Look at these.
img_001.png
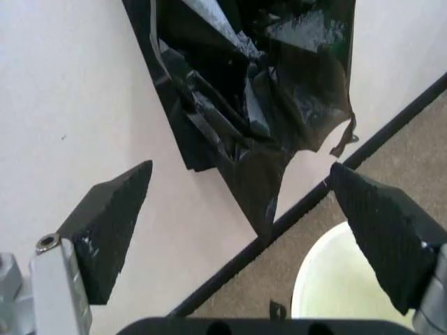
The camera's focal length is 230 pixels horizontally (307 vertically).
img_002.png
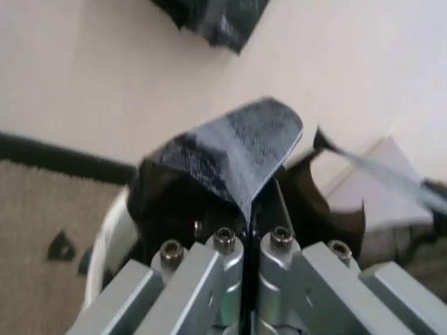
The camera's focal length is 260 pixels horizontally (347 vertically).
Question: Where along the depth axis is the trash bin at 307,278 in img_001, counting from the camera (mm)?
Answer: 351

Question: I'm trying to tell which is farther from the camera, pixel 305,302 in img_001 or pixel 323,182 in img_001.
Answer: pixel 323,182 in img_001

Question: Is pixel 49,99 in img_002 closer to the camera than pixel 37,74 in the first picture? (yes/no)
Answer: no

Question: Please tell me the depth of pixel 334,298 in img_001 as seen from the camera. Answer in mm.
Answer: 404

